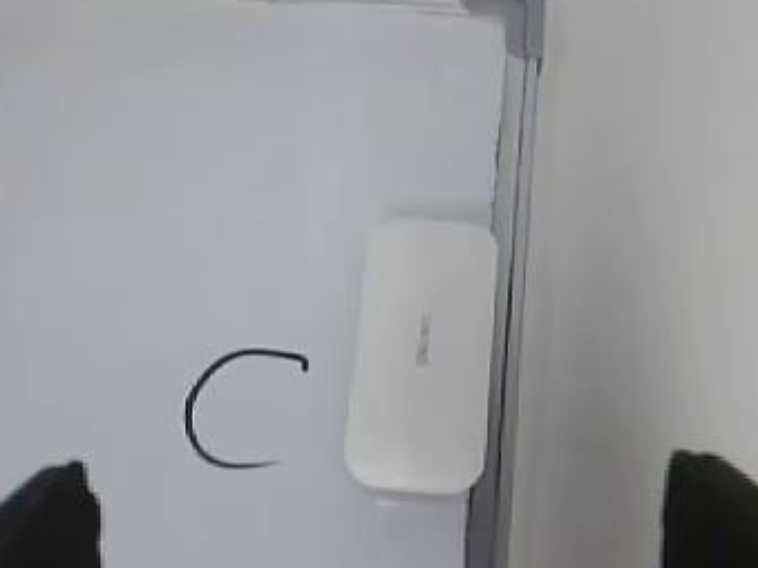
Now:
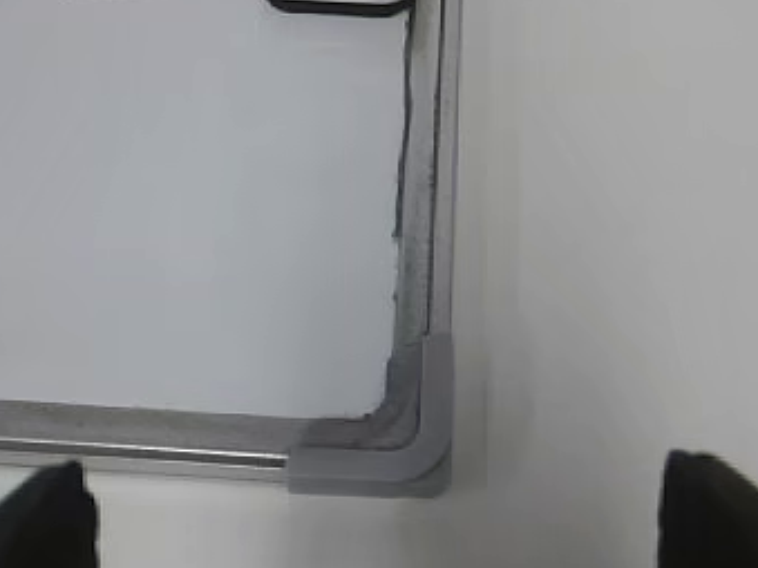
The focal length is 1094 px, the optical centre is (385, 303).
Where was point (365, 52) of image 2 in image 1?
[433, 527]
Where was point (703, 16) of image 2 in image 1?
hidden
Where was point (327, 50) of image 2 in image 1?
[403, 526]
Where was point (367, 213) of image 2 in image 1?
out of view
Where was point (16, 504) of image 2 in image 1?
on the gripper
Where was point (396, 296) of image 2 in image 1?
out of view
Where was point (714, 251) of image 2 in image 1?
out of view
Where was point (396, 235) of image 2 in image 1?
out of view
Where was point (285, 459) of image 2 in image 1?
out of view
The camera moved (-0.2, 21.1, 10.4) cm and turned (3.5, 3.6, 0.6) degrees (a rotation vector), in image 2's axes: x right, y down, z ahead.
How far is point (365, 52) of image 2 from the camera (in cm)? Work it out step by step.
Same point in image 1: (433, 527)
Lens distortion: small
Without the rotation = (433, 527) rotated by (-3.5, -3.6, -0.6) degrees = (367, 597)
Disparity in y = 597 − 52 = 545 px
Pixels from centre = 597 − 303 = 294 px
Depth = (focal length × move down − pixels from centre × move ahead) / disparity = (1094 × 21.1 − 294 × 10.4) / 545 = (23083.4 − 3057.6) / 545 = 20025.8 / 545 = 36.7 cm
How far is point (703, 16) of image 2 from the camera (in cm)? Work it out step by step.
Same point in image 1: hidden, so can't triangulate
Depth by eye ≈ 38.2 cm
